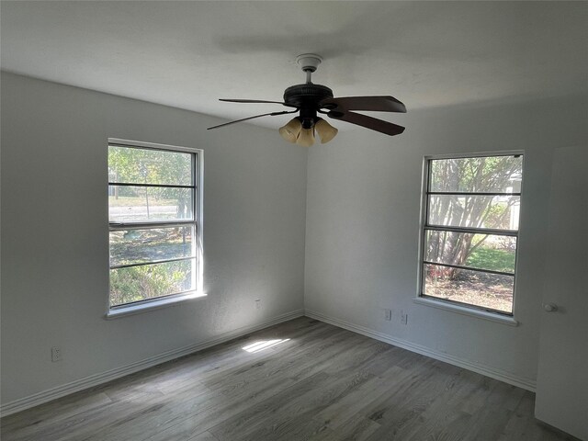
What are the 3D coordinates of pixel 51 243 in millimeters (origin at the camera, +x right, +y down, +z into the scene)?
(-1817, 176, 2623)

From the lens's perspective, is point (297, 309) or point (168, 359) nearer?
point (168, 359)

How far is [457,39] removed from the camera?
1779mm

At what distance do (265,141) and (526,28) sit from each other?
2.82 m

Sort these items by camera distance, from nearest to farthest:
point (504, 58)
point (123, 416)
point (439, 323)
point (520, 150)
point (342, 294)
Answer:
point (504, 58) < point (123, 416) < point (520, 150) < point (439, 323) < point (342, 294)

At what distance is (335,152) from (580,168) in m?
2.40

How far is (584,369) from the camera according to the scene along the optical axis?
2359mm

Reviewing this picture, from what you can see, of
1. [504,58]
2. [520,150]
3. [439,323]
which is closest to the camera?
[504,58]

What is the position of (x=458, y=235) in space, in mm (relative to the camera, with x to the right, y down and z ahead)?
(1610, 148, 3412)

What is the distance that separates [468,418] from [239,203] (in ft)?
9.24

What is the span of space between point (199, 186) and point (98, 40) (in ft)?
5.91

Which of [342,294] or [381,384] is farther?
[342,294]

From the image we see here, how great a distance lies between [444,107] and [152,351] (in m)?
3.49

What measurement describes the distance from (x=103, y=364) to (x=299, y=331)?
209cm

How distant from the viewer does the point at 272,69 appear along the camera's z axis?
2230 millimetres

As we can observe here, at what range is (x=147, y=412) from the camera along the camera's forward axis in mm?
2555

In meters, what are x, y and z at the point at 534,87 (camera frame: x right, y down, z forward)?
(1.74, -0.96, 2.53)

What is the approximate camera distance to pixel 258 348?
369cm

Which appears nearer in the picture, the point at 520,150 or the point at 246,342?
the point at 520,150

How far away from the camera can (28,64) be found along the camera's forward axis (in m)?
2.22

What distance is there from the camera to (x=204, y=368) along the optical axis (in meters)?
3.23

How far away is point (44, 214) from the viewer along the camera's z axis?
8.45 ft

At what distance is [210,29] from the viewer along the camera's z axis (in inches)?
67.2
